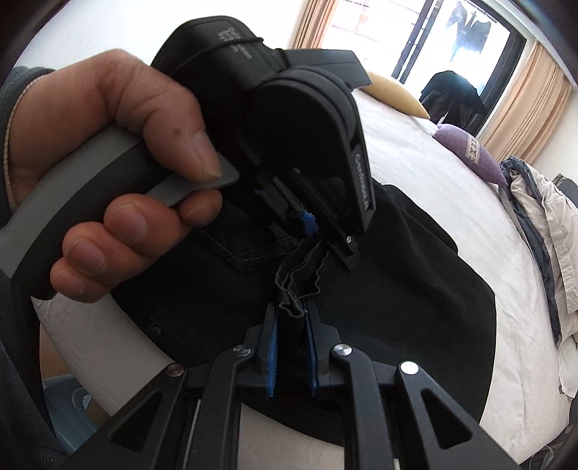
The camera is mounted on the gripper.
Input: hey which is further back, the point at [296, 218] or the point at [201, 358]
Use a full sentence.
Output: Of the point at [296, 218] and the point at [201, 358], the camera is farther from the point at [296, 218].
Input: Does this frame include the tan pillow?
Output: Yes.
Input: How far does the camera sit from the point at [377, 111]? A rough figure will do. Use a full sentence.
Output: The z-distance from the camera to the point at [377, 111] is 565 millimeters.
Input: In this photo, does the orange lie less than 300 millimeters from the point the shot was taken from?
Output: I can't see the orange here.
